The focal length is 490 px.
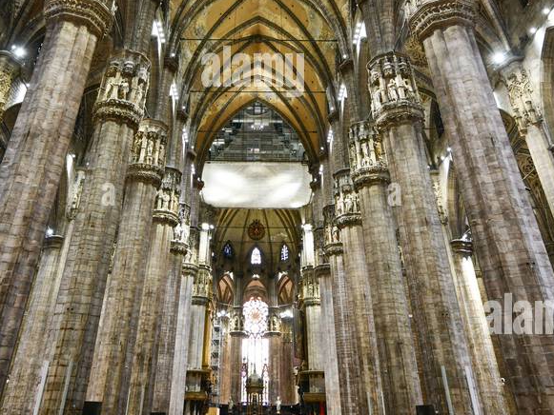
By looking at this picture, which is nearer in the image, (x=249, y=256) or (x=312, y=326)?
(x=312, y=326)

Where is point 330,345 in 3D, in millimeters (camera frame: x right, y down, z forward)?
(2297, 5934, 23996)

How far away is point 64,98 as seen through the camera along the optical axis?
9.19 m

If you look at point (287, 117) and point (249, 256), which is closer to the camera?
point (287, 117)

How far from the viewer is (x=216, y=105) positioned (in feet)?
96.1

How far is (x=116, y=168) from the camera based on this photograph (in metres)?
12.8

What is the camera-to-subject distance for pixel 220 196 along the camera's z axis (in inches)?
1052

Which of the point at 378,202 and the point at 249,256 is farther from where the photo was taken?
the point at 249,256

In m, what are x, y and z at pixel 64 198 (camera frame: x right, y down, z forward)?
(-8.84, -0.52, 20.11)

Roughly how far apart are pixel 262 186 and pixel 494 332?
19424 millimetres

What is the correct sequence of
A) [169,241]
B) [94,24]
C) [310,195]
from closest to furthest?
[94,24], [169,241], [310,195]

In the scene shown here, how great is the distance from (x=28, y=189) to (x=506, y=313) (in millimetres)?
8187

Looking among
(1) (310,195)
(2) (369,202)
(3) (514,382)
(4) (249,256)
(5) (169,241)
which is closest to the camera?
(3) (514,382)

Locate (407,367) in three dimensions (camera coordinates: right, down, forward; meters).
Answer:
(3.43, 4.09, 14.45)

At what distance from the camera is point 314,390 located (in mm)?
31700

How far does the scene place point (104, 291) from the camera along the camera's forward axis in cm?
1265

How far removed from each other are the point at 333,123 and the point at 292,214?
20634 millimetres

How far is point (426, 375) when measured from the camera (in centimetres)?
1212

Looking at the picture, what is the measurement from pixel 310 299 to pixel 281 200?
24.1ft

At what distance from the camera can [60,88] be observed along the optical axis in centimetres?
922

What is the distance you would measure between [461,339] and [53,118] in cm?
986

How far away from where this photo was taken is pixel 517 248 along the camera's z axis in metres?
8.61

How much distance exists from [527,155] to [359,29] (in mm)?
8117
